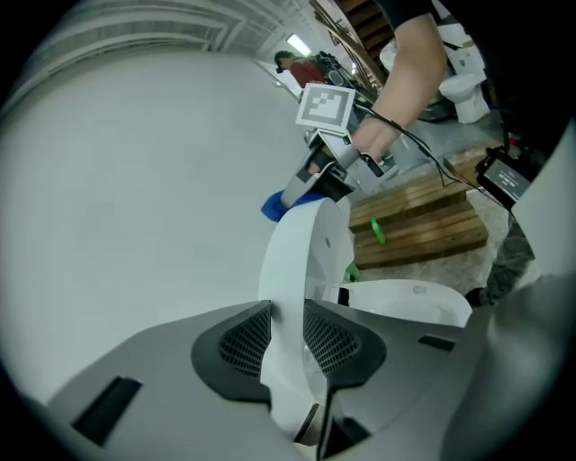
Looking at the surface at (295,145) and the surface at (162,225), the camera sits closer to the surface at (162,225).
distance from the surface at (293,110) to the surface at (162,225) is roughly 172.5cm
The surface at (178,138) sits 43.5cm from the camera.
Between the surface at (301,121) and the surface at (313,151), the one closer to the camera is the surface at (301,121).
The camera is separated from the surface at (224,245) by 47.8cm.
In this image, the depth of the surface at (293,110) is roughly 127.0cm.
